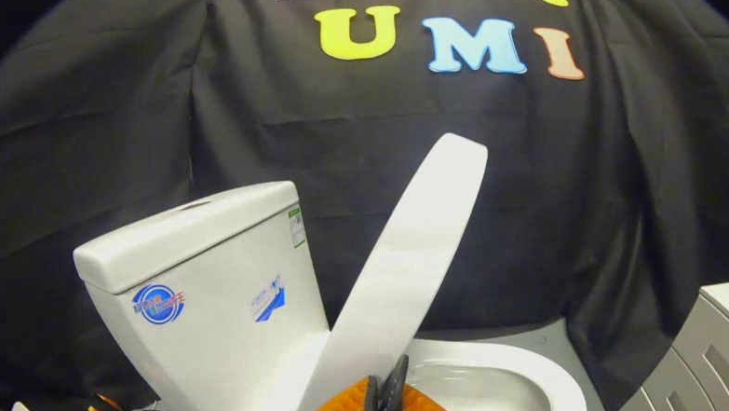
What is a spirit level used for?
A spirit level is used to check whether a surface is perfectly horizontal or vertical.

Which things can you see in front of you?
I can see a white toilet with its lid raised, colourful letters, a black cloth, part of a drawer unit and orange and black gripper fingers.

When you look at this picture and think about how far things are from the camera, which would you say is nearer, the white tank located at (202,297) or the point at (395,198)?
the white tank located at (202,297)

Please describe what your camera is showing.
The picture shows a white toilet with stickers on its tank and a tilted lid, in front of a dark curtain with colourful letters on it, with a gripper at the bottom edge.

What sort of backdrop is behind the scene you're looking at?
A wrinkled black cloth hangs across the background.

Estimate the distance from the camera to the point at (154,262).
8.1 inches

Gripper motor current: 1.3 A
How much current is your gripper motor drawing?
My gripper motor is drawing 1.3 A.

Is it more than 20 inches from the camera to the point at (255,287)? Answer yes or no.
no

